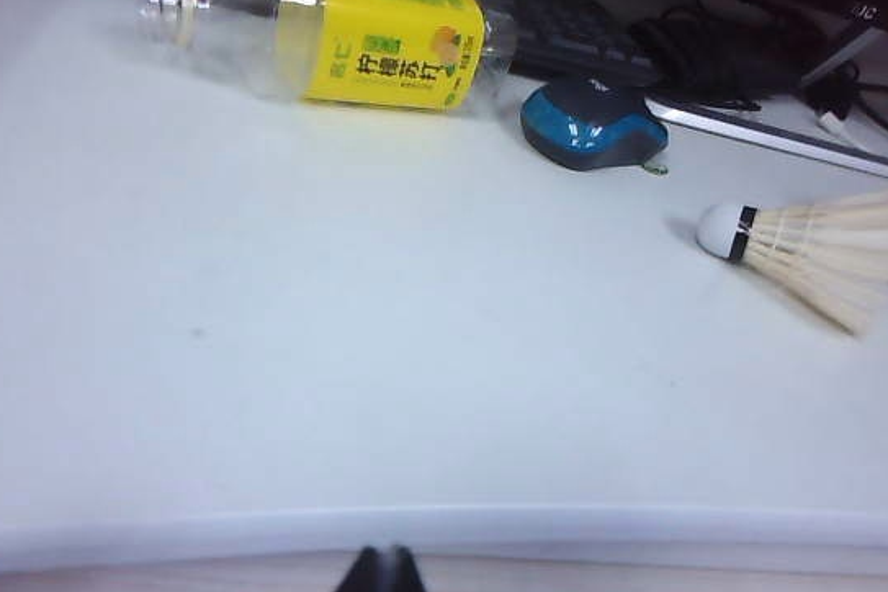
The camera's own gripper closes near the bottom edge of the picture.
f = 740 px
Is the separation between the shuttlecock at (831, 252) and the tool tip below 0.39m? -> Yes
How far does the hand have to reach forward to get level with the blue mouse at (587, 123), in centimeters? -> 30.5cm
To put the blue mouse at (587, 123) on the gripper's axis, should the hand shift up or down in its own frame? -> Down
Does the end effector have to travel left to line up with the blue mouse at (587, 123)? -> No
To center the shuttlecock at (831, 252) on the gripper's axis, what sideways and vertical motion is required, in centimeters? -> 17.2cm right and 7.5cm down
